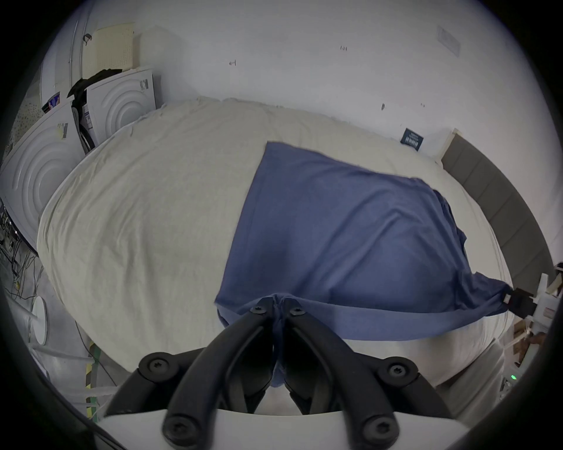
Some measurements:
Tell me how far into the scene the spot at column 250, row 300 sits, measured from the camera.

7in

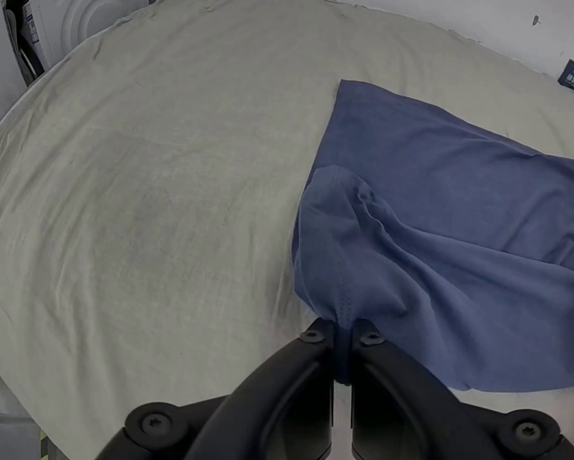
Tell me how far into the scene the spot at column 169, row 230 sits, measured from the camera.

8in

